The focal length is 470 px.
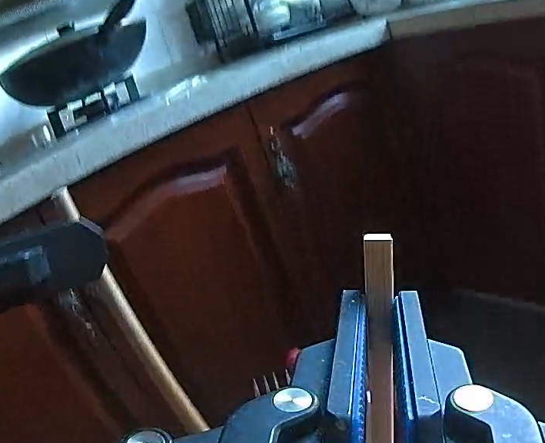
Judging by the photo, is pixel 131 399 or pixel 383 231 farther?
pixel 383 231

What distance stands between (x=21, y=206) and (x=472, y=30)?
841 mm

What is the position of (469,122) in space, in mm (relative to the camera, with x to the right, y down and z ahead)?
(411, -208, 924)

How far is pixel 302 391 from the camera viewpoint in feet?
0.28

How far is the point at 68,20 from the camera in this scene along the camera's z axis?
3.487 feet

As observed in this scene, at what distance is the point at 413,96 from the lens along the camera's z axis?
100.1cm

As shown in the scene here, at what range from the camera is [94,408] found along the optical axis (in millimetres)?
712

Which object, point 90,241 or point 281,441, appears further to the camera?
point 90,241

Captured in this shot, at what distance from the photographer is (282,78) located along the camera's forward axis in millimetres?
821

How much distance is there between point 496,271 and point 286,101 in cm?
67.3

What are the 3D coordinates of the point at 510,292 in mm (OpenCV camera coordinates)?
(591, 189, 1080)

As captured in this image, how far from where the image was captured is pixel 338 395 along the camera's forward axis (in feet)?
0.27

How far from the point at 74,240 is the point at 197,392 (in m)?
0.76

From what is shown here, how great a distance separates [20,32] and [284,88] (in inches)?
28.14

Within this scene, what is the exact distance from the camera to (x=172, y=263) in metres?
0.77

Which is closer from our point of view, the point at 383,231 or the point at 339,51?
the point at 339,51

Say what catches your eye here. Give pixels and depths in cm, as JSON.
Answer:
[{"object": "pale wooden chopstick", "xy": [380, 410], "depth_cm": 11.5}]

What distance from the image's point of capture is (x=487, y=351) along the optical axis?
101.8 centimetres
